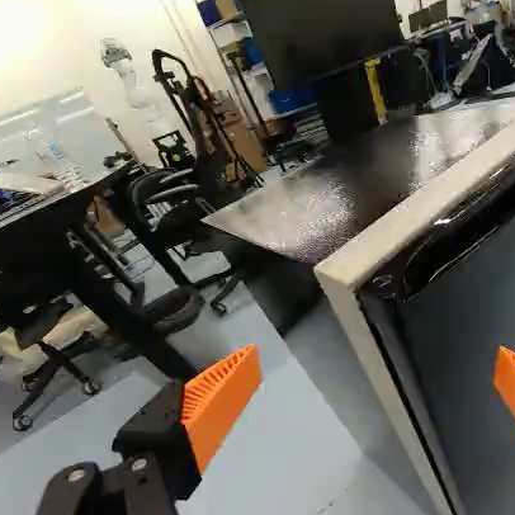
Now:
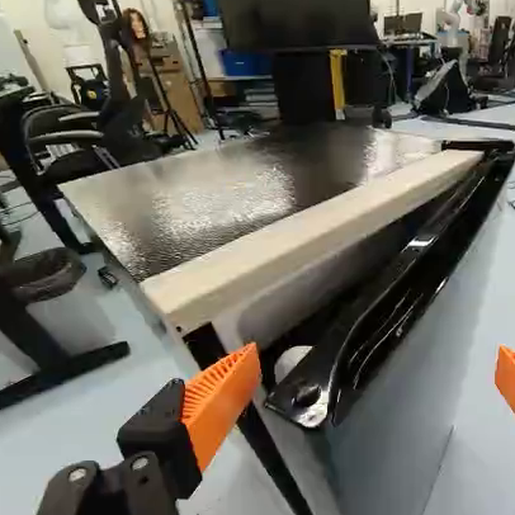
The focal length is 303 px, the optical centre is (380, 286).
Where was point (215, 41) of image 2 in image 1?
[263, 85]
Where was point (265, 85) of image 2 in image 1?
[311, 113]
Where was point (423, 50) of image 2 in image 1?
[453, 34]
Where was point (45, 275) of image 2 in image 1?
[176, 310]
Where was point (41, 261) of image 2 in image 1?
[169, 300]
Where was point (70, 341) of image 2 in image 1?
[199, 362]
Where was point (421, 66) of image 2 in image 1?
[455, 51]
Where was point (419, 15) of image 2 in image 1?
[443, 2]
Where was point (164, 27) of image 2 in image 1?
[219, 86]
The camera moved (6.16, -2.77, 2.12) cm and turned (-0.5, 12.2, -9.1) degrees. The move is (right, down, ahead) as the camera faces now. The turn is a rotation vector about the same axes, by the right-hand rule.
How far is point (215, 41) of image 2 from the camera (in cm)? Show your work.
In image 1: (263, 85)
Lens distortion: too large to triangulate
Depth by eye ≈ 383.7 cm
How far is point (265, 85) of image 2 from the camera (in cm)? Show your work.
In image 1: (311, 113)
Lens distortion: small
Without the rotation = (311, 113) rotated by (0.5, -12.2, 9.1) degrees = (270, 83)
Shift in x = 270 - 265 = 5 px, too small to triangulate
Depth by eye ≈ 437.9 cm
